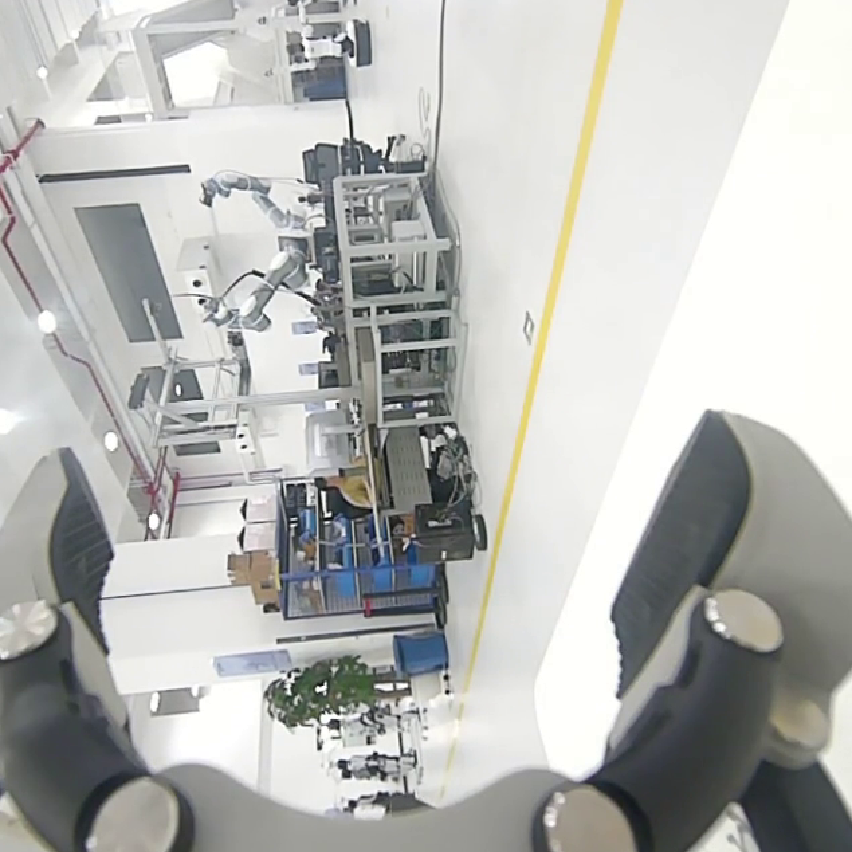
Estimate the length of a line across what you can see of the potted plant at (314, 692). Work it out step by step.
Actual size ≈ 112.0 cm
Endpoints: (267, 709), (374, 672)
Apparent size = √((374 − 267)² + (709 − 672)²) = 113 px
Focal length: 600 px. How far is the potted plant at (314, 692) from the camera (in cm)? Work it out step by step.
Distance from the camera = focal length × actual size ÷ apparent size = 600 × 112.0 ÷ 113 = 594.7 cm
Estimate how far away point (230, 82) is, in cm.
661.8
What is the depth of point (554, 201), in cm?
237.2
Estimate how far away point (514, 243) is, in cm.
292.0
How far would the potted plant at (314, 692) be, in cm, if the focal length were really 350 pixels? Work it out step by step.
Distance from the camera = focal length × actual size ÷ apparent size = 350 × 112.0 ÷ 113 = 346.9 cm
